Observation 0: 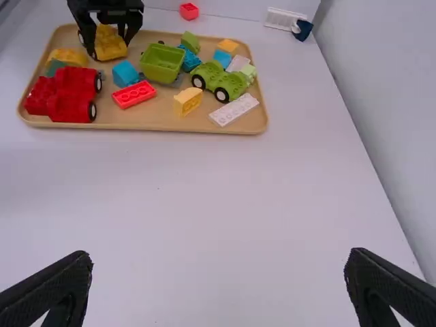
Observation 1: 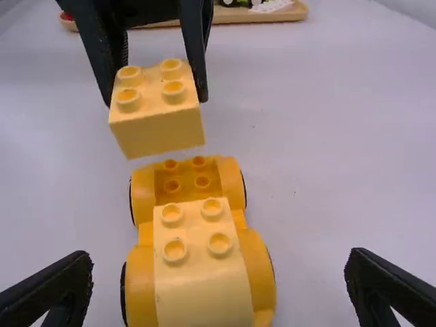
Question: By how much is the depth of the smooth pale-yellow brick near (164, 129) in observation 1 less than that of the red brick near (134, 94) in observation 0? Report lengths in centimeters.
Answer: 34

